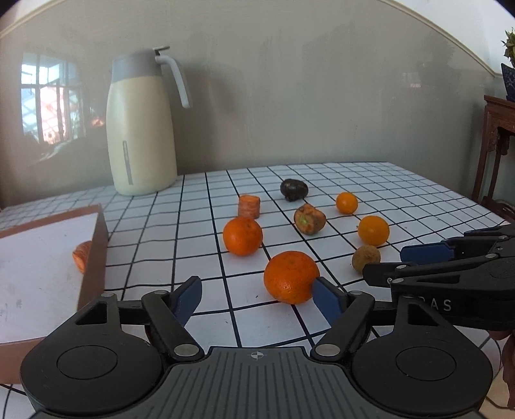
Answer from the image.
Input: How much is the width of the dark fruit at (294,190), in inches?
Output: 1.7in
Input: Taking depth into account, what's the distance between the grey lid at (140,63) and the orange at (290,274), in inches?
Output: 16.4in
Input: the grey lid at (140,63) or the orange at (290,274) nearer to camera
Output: The orange
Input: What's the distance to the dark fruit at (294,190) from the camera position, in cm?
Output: 35.3cm
